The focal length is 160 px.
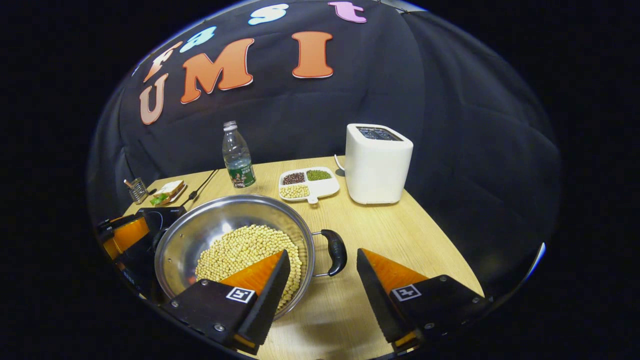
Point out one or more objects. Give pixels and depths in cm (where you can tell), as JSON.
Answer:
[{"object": "cooktop", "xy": [161, 216]}, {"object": "pot", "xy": [200, 230], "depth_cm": 22.2}]

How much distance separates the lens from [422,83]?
48.0cm

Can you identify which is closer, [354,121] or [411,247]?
[411,247]

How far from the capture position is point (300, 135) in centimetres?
60.7

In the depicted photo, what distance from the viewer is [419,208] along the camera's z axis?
1.010ft

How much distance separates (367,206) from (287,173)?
0.847ft

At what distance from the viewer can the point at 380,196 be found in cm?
31.5

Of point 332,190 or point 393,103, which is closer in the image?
point 332,190

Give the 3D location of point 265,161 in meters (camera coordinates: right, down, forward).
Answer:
(-0.234, -0.110, 0.641)

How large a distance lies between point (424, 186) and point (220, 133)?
98.3 centimetres

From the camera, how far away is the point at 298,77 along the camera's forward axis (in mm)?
464

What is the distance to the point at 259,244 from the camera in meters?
0.23

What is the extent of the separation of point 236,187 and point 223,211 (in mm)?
80

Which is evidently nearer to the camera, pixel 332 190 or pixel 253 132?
pixel 332 190

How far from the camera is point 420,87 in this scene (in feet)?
1.62

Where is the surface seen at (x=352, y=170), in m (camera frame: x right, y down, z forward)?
(0.066, -0.033, 0.329)

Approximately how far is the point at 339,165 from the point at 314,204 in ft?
0.72

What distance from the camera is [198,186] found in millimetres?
434
